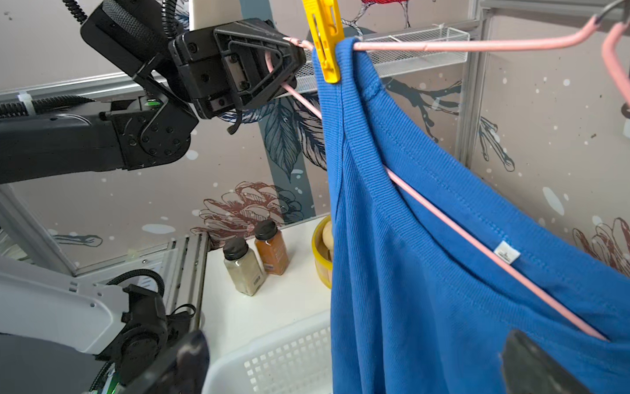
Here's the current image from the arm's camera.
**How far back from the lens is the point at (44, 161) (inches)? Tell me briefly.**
The z-distance from the camera to the point at (44, 161) is 12.2 inches.

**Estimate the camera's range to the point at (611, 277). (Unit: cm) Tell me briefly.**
In camera coordinates, the point at (611, 277) has a depth of 13.1 centimeters.

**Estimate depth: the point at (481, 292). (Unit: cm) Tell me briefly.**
The estimated depth of the point at (481, 292) from the camera is 18.7 centimeters.

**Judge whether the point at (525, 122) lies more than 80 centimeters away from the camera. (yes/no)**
No

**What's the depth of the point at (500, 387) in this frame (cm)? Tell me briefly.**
The distance between the lens and the point at (500, 387) is 21.0 centimeters.

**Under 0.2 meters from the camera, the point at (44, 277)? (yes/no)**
No

